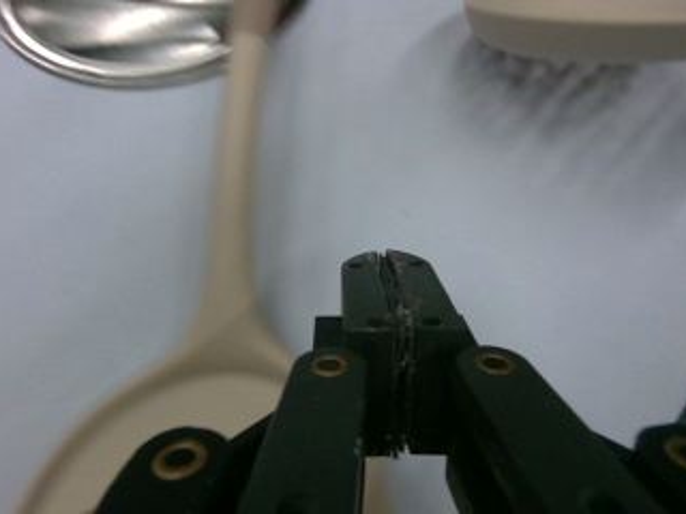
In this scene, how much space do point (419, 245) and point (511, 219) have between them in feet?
0.12

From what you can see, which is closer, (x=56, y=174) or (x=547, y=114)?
(x=56, y=174)

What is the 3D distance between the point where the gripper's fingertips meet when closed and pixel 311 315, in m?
0.05

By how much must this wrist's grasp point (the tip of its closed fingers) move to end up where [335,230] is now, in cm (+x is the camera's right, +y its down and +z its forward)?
(-1.3, -1.7, 5.7)

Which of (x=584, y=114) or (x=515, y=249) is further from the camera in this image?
(x=584, y=114)

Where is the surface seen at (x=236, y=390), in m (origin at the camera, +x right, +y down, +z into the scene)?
(-0.032, 0.040, 0.140)

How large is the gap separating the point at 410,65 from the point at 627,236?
11.5 centimetres

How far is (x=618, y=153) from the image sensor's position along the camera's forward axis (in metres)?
0.19

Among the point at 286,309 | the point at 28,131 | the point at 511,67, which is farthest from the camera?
the point at 511,67

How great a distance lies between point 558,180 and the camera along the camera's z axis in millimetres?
185

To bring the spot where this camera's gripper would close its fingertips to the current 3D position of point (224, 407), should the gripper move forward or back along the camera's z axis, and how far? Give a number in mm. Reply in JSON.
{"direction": "forward", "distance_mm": 20}

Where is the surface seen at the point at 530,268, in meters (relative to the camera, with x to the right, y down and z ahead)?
(0.068, 0.004, 0.168)

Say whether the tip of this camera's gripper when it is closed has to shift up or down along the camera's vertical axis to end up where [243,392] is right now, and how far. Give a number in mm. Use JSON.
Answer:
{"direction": "down", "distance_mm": 33}

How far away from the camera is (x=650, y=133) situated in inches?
7.75

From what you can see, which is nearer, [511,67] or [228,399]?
[228,399]

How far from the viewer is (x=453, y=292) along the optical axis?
16.2 cm

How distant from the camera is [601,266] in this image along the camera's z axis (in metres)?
0.17

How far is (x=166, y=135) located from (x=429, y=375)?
0.15m

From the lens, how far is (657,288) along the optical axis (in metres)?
0.17

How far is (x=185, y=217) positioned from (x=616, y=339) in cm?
15.7

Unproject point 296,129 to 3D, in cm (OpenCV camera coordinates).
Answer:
(-1.9, -5.2, 18.9)

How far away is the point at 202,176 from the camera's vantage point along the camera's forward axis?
0.583 ft

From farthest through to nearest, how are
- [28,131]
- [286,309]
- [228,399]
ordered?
1. [28,131]
2. [286,309]
3. [228,399]

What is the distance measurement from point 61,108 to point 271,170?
0.09 m

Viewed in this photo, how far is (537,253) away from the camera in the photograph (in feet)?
0.56

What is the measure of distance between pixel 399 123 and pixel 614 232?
9.4 centimetres

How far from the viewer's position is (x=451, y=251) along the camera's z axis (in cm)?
16.9
